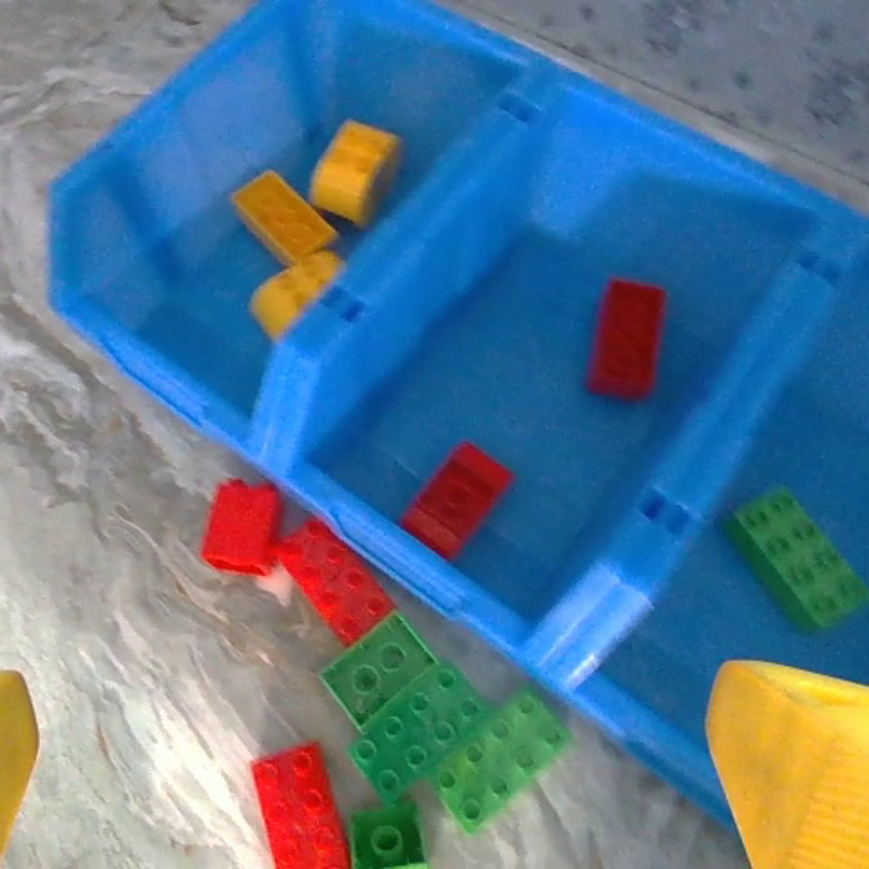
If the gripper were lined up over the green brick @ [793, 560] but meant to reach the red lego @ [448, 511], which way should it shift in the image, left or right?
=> left
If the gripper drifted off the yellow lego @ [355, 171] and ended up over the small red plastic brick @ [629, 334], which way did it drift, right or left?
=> right
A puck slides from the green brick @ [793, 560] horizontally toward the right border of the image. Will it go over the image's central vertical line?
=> no
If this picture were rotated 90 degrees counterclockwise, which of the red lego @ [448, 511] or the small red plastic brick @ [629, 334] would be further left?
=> the small red plastic brick
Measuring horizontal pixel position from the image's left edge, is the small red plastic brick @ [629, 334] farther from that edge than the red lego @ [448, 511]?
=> yes
